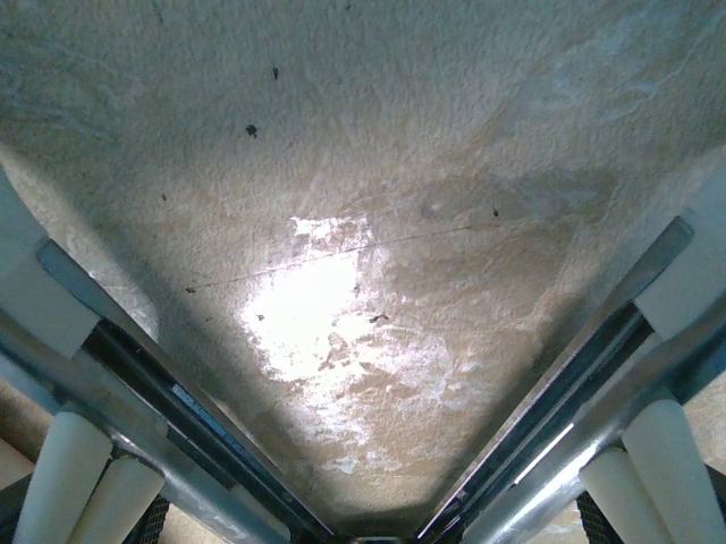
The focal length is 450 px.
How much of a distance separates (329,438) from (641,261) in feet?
0.234

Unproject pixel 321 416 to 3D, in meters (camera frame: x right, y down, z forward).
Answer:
(-0.009, 0.032, 0.096)

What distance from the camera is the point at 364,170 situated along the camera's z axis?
0.209 ft

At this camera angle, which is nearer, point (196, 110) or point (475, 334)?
point (196, 110)

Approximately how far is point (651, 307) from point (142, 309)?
83mm

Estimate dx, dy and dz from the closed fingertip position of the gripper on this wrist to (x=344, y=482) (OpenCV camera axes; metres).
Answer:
(-0.006, 0.020, 0.014)

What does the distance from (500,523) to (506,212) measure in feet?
0.209

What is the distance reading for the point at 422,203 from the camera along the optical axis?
0.218 feet

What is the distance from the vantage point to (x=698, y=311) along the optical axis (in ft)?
0.192

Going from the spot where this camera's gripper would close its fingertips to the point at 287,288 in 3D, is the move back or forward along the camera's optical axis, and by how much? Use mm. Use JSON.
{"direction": "back", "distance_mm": 19}

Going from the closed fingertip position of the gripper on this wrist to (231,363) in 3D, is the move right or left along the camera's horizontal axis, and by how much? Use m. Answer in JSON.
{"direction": "left", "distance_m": 0.027}

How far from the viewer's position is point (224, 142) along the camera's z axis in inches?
2.43

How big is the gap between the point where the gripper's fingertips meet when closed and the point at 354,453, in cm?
1.3

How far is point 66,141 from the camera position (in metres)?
0.062

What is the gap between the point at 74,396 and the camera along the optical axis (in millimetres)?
66

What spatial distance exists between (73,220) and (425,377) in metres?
0.068

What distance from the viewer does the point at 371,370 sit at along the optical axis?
0.087 m

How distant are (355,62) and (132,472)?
0.075m

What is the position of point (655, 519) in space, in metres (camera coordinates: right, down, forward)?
(0.041, 0.036, 0.062)

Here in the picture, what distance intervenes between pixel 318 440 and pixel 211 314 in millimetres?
41

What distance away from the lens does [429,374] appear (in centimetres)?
8.8

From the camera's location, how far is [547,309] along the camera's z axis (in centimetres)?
7.8

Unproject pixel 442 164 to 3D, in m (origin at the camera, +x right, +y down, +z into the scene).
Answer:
(0.011, -0.015, 0.063)
